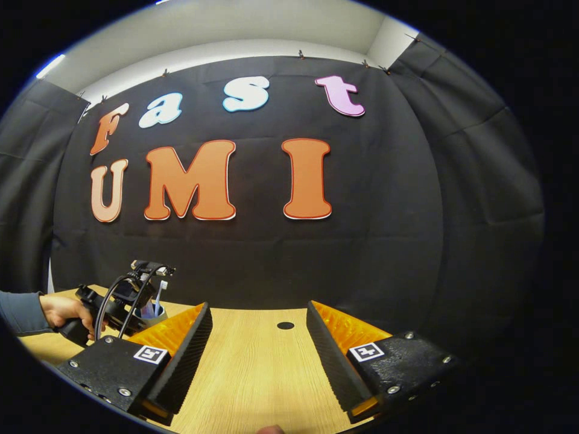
**Question:** I want to know how far the point at (227, 242) is from the camera.
**Answer:** 602 mm

**Question:** How much distance separates the camera from the point at (417, 270)?
**Answer:** 609 mm

**Question:** Could you work out the distance between the point at (227, 242) and the point at (303, 144)?
**Answer:** 449 mm

**Question:** Find the distance between the point at (341, 252) and the camera.
**Answer:** 626 mm

**Question:** how far is it the point at (417, 270) to the point at (313, 122)
**Answer:** 739 mm

**Question:** I want to know how far the point at (110, 284) is from the camera.
**Answer:** 562 mm

**Question:** Is the point at (368, 272) more than 950 mm from where the picture was taken? (yes/no)
**Answer:** No

**Question:** Give me the depth of the point at (313, 122).
**Answer:** 628 mm

